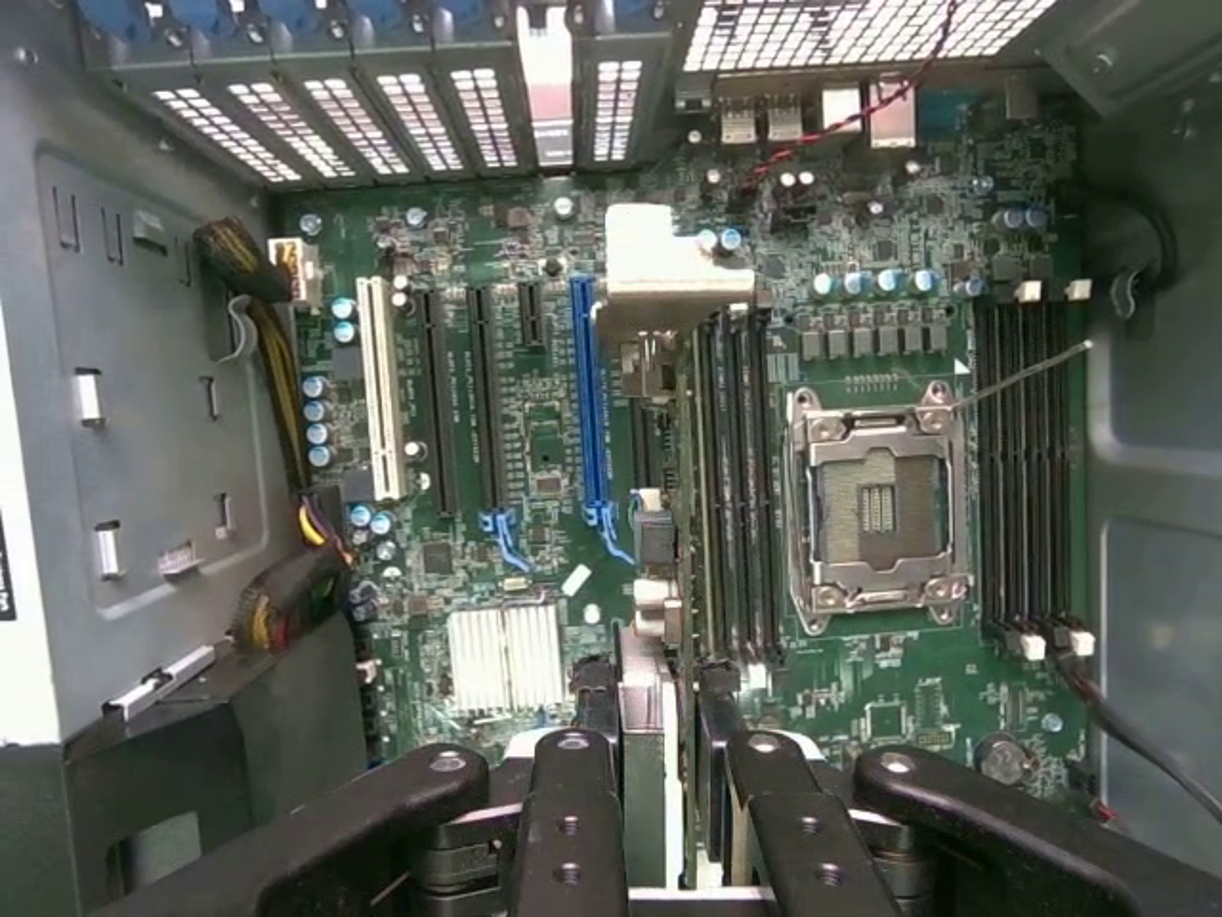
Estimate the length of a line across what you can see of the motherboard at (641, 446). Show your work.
True span ≈ 31.4 cm
Edges: (313, 449), (1079, 443)
Span in pixels = sqrt((1079 - 313)^2 + (449 - 443)^2) = 766 px
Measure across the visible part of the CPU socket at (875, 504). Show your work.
True span ≈ 8.3 cm
Edges: (870, 409), (882, 610)
Span in pixels = sqrt((882 - 870)^2 + (610 - 409)^2) = 201 px
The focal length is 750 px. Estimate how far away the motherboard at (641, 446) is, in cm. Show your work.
Depth = focal length * true span / span in pixels = 750 * 31.4 / 766 = 30.7 cm
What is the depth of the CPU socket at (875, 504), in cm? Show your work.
Depth = focal length * true span / span in pixels = 750 * 8.3 / 201 = 31.0 cm
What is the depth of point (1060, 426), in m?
0.309
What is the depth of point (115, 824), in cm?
17.1
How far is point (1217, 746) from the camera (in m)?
0.258
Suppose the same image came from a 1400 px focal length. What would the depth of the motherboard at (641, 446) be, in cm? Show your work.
Depth = focal length * true span / span in pixels = 1400 * 31.4 / 766 = 57.4 cm
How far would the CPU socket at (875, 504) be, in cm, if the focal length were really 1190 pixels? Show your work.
Depth = focal length * true span / span in pixels = 1190 * 8.3 / 201 = 49.1 cm
